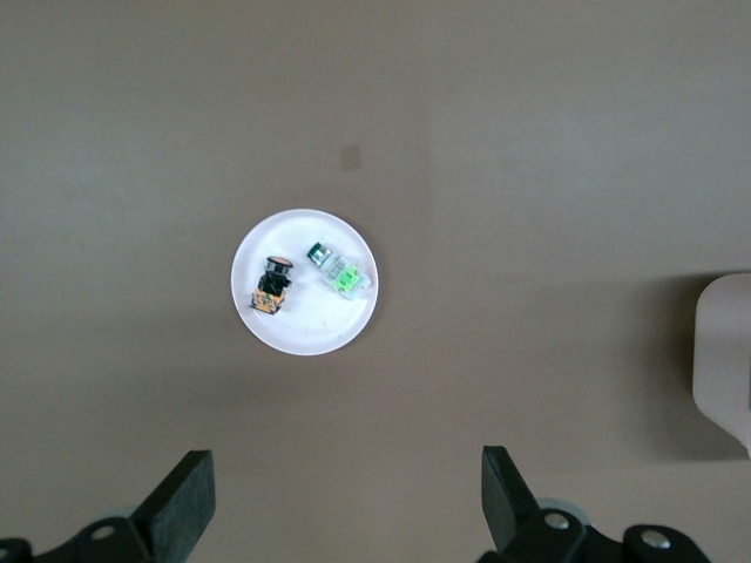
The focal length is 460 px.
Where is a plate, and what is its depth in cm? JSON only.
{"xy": [317, 321], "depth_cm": 59.5}
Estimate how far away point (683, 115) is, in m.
0.557
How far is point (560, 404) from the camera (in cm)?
60.6
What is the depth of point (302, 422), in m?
0.613
